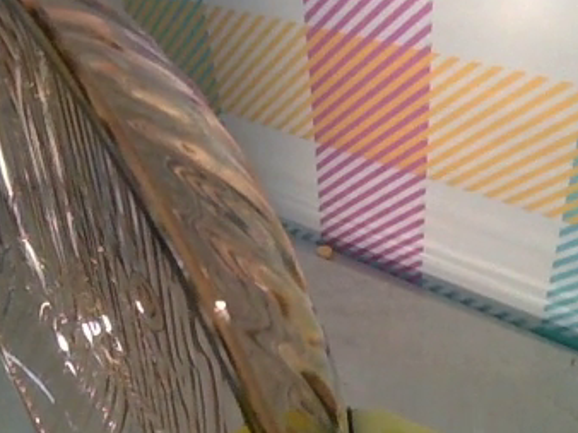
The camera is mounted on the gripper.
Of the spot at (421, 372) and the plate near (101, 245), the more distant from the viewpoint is the spot at (421, 372).
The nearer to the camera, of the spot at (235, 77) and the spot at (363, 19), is the spot at (363, 19).
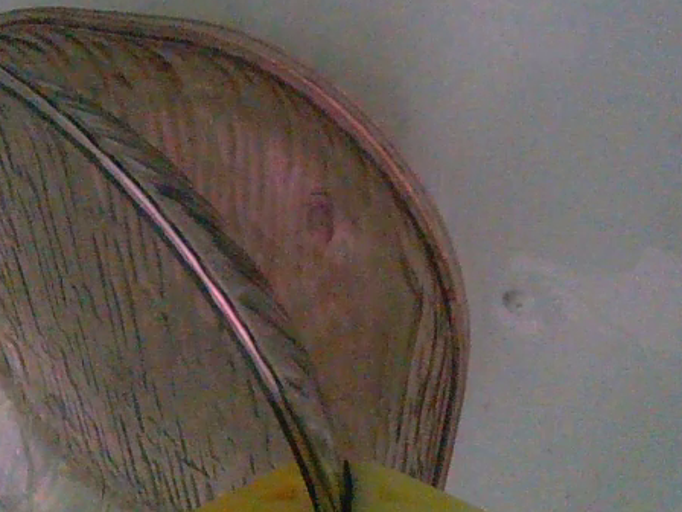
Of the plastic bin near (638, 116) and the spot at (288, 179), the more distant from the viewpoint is the spot at (288, 179).
